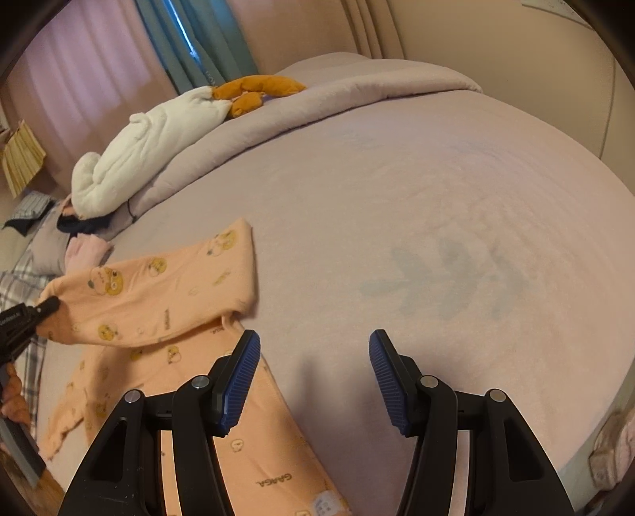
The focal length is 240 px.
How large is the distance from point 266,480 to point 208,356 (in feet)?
0.431

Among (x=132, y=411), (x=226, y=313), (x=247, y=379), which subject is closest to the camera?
(x=132, y=411)

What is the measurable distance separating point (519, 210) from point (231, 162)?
56.3 centimetres

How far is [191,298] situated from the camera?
0.253m

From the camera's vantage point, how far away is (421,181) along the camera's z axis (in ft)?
0.892

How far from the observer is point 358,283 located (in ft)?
0.711

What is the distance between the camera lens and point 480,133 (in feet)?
0.993

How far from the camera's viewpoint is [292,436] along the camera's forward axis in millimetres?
153

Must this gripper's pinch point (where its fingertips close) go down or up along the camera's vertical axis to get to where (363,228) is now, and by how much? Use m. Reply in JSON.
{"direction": "up", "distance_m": 0.084}

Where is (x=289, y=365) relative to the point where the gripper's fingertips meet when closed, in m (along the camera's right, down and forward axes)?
(-0.023, 0.040, 0.061)

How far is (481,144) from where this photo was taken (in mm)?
285

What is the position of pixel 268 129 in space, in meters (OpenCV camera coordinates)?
(-0.112, -0.331, 0.490)

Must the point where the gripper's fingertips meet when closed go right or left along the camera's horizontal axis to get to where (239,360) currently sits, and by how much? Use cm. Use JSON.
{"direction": "left", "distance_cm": 3.2}

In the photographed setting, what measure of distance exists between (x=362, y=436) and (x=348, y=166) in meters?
0.336

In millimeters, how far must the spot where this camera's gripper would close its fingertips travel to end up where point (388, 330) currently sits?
77

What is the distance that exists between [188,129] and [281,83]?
31.4 centimetres

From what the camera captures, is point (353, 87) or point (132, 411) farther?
point (353, 87)

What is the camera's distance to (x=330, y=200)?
0.301m

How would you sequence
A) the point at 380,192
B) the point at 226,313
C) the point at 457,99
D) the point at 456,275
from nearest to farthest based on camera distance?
the point at 456,275 < the point at 226,313 < the point at 380,192 < the point at 457,99

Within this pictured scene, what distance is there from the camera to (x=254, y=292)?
24.9cm

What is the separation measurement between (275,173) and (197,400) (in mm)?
399

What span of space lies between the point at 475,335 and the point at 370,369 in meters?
0.085

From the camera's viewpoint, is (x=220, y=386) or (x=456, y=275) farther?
(x=456, y=275)

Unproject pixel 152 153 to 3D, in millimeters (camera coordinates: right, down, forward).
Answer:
(-411, -298, 457)

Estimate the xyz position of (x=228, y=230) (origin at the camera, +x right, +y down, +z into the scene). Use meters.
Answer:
(-0.119, -0.058, 0.311)

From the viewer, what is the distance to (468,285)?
0.179m

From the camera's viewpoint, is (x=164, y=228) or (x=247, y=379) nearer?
(x=247, y=379)
